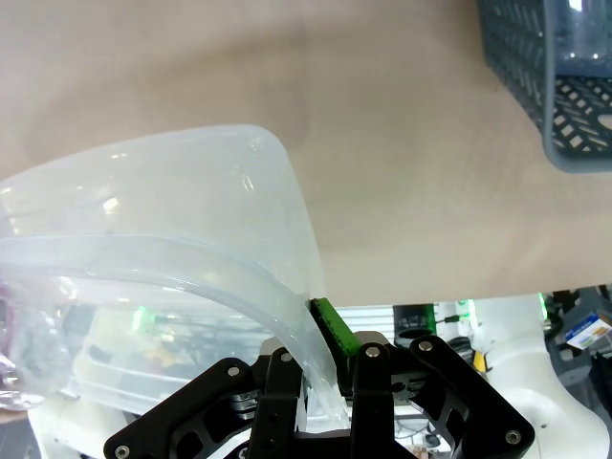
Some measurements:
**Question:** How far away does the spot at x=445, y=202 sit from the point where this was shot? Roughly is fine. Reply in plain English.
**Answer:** About 31 cm.

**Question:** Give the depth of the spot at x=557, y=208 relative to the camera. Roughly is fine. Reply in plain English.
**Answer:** Somewhere near 30 cm.

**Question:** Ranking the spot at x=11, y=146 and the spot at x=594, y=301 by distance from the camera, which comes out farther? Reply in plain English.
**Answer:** I'd go with the spot at x=594, y=301.

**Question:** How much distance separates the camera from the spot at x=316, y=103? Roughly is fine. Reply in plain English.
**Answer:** The camera is 26 cm from the spot at x=316, y=103.

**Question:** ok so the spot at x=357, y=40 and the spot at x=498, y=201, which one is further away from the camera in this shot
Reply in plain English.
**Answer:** The spot at x=498, y=201 sits farther back.

